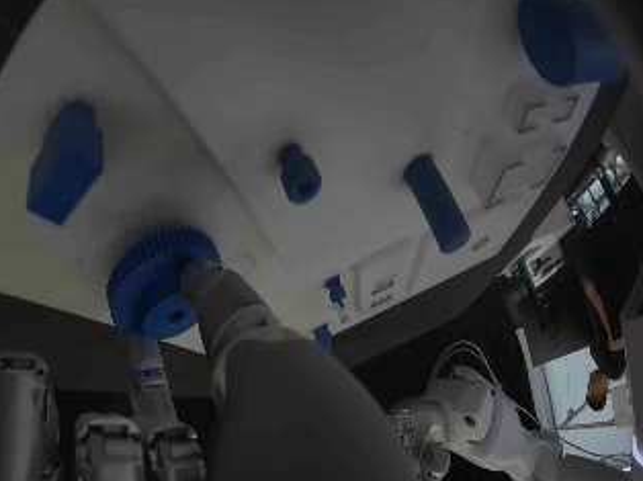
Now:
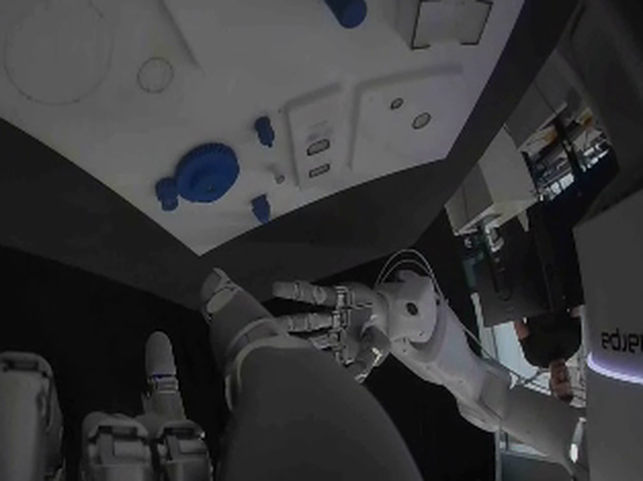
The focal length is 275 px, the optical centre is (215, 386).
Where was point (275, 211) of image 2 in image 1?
[334, 334]
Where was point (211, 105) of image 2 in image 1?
[287, 279]
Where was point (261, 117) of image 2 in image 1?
[332, 277]
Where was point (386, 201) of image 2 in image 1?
[438, 297]
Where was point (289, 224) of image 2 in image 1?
[346, 335]
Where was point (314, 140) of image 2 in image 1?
[380, 283]
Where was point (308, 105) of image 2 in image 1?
[379, 263]
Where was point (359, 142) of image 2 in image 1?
[421, 273]
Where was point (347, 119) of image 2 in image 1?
[412, 260]
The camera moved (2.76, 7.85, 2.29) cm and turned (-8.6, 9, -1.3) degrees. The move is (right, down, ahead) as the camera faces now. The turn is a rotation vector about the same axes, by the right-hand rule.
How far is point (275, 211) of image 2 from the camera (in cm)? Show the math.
Match in image 1: (334, 334)
Lens distortion: too large to triangulate
Depth ≈ 33.6 cm
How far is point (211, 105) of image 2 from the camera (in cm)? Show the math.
Match in image 1: (287, 279)
Lens distortion: too large to triangulate
Depth ≈ 16.6 cm
